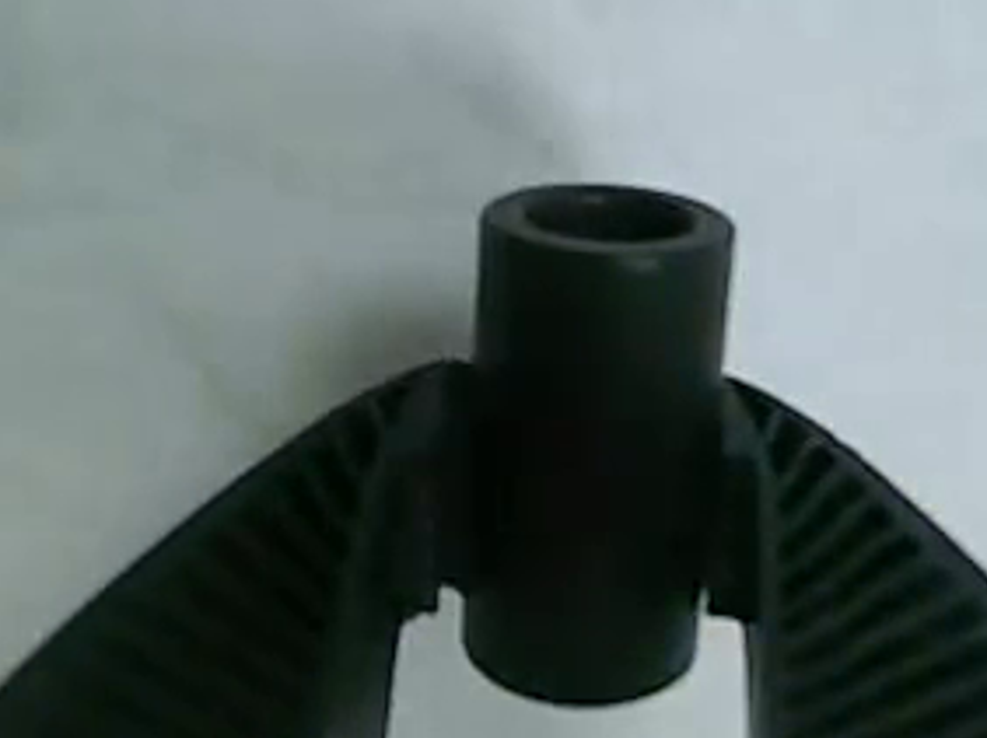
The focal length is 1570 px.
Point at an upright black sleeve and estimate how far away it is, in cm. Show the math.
Pixel: (600, 369)
Edges: (564, 705), (622, 187)
Span in the image = sqrt((622 - 564)^2 + (705 - 187)^2) = 521 px
True span: about 4.2 cm
Depth = focal length * true span / span in the image = 1570 * 4.2 / 521 = 12.7 cm
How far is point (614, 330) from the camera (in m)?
0.118
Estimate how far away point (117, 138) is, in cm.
14.4
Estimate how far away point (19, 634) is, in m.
0.147
